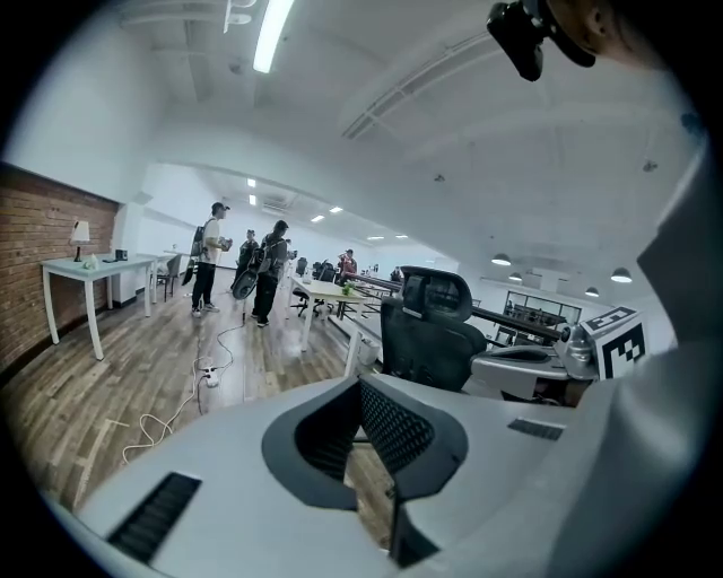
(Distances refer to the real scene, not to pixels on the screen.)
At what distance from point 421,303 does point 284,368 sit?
152.8cm

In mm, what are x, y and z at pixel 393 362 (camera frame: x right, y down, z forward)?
(163, 374, 811)

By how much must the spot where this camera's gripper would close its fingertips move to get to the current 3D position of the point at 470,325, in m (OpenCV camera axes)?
(0.327, 0.060, 0.356)

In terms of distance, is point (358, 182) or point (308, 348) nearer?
point (308, 348)

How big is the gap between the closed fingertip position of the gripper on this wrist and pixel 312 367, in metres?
1.789

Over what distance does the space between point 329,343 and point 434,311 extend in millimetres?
1991

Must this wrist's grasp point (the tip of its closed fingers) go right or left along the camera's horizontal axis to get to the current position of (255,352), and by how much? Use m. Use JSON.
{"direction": "left", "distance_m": 1.138}

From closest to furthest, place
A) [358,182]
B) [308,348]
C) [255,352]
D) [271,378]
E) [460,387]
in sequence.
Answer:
[460,387]
[271,378]
[255,352]
[308,348]
[358,182]

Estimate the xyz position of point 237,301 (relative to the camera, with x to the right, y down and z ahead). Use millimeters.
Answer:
(-2391, 256, 2881)

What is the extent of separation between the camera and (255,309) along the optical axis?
2442 millimetres

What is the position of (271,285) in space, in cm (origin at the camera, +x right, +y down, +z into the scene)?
(-128.4, -5.4, 228.1)

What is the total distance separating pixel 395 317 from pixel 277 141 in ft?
9.233

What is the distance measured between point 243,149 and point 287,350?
8.910ft

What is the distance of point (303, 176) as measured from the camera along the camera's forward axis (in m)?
2.155

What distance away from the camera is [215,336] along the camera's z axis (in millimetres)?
1590

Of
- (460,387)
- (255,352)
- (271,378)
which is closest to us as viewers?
(460,387)

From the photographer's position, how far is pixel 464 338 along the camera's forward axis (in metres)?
0.472

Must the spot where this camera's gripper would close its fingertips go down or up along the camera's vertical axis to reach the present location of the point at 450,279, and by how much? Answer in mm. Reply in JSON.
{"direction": "up", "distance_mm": 84}

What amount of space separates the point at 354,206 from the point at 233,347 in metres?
2.653

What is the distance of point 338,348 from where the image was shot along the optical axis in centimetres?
221.4

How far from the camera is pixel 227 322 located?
6.656ft

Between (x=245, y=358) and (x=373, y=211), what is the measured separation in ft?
9.476

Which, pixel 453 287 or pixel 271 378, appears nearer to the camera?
pixel 453 287

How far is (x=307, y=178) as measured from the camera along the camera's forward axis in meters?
2.196

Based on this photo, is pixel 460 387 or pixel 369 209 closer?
pixel 460 387

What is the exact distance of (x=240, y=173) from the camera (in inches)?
68.15

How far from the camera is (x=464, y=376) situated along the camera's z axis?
48.1 centimetres
